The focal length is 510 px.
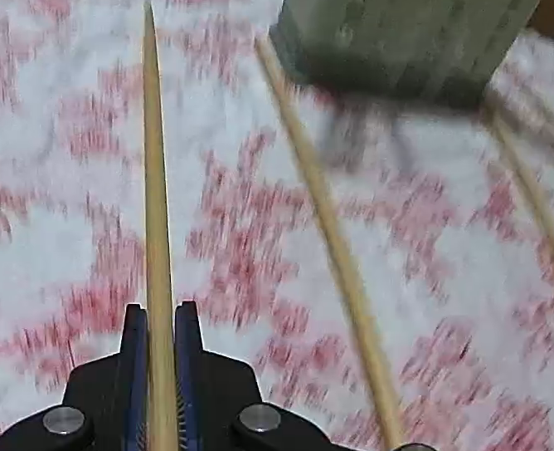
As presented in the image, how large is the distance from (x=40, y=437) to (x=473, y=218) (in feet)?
0.681

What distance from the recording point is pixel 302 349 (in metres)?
0.162

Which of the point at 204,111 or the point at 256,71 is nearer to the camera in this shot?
the point at 204,111

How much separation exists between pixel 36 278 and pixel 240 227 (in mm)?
74

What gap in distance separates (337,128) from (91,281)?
138 mm

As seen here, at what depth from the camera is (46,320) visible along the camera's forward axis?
0.457 feet

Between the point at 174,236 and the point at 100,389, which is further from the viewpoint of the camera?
the point at 174,236

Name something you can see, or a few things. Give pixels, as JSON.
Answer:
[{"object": "chopstick", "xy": [157, 183]}]

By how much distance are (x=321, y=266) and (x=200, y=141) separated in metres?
0.071

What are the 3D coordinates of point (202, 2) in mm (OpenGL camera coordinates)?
(-40, 130, -279)

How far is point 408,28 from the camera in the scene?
23.8cm

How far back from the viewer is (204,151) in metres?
0.202

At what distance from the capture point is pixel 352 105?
0.256 m

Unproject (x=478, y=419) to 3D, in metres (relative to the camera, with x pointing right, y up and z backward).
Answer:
(0.075, -0.069, -0.165)

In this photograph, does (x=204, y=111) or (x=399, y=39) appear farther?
(x=399, y=39)

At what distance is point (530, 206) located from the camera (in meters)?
0.252

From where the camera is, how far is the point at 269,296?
17.0cm

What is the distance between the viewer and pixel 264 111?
0.754 feet
